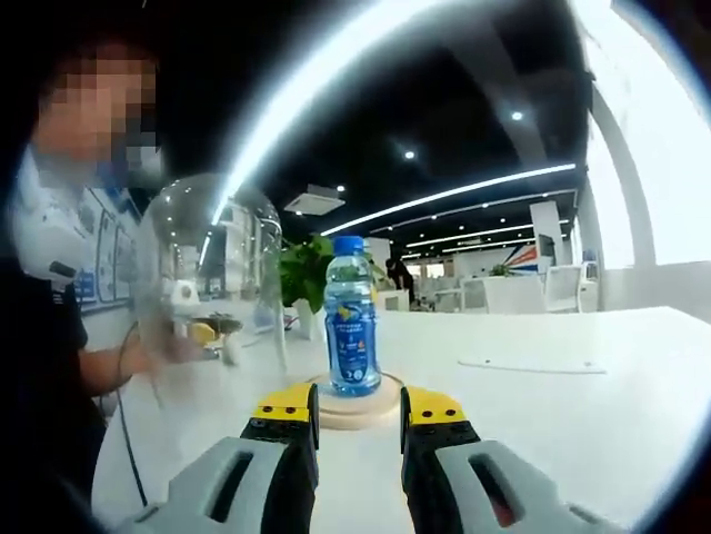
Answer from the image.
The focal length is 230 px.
Need the closer of the spot at [388, 209] and the blue Mizone bottle to the camera.
blue Mizone bottle

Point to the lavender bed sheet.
lavender bed sheet not found

depth from camera for the spot at [474, 254]
[metres] Round it. Number only.
5.3

